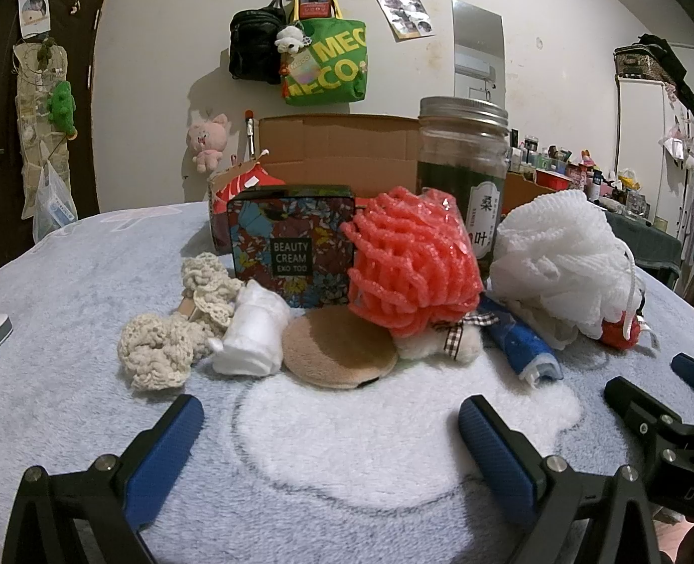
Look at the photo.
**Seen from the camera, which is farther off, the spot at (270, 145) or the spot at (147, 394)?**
the spot at (270, 145)

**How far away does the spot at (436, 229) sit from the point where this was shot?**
11.6 centimeters

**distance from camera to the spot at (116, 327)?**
14.3 centimeters

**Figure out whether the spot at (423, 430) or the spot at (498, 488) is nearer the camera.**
the spot at (498, 488)

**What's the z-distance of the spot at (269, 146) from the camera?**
44.0 centimeters

